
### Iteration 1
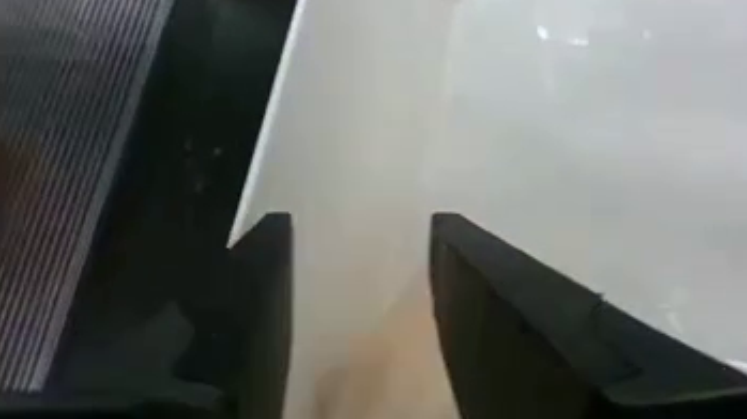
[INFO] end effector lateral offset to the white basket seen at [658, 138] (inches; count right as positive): 2.9

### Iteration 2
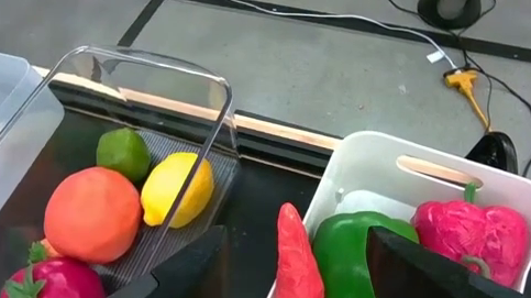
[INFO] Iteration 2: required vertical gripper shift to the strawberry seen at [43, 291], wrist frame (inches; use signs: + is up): -3.9

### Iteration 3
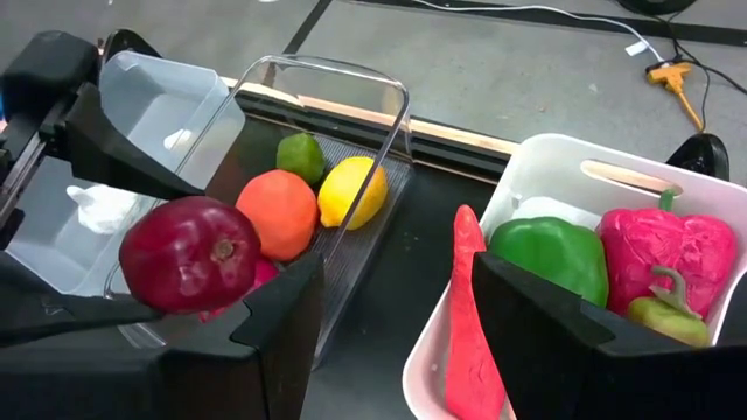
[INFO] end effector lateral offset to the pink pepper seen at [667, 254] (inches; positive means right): 6.2

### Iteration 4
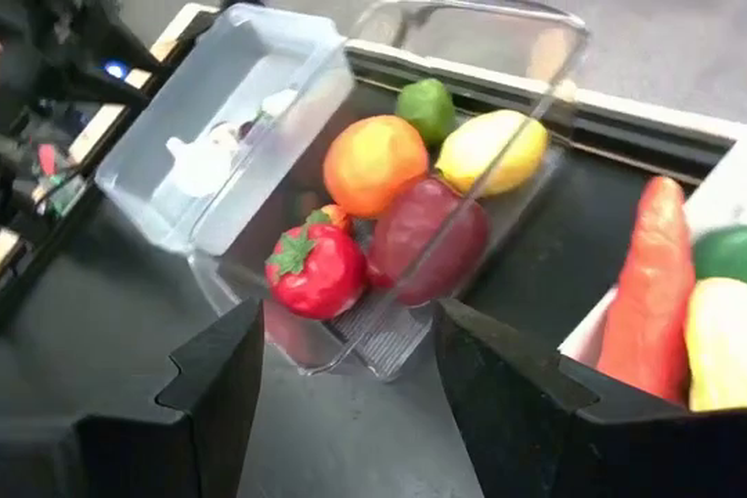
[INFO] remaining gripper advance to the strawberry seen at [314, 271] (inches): 6.8
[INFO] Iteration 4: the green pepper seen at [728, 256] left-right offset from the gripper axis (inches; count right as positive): 6.2
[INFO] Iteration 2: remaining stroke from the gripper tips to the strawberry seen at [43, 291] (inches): 4.2
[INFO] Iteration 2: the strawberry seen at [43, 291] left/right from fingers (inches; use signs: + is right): -6.6
